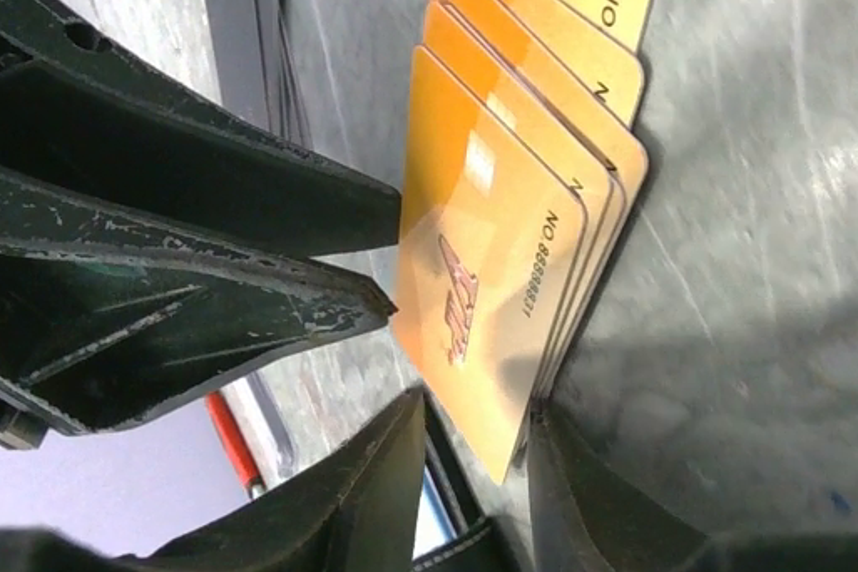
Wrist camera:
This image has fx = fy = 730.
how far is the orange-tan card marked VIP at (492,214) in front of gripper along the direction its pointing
Around 2.0 cm forward.

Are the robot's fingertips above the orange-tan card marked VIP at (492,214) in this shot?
No.

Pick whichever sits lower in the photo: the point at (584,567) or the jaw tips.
In the photo, the point at (584,567) appears lower than the jaw tips.

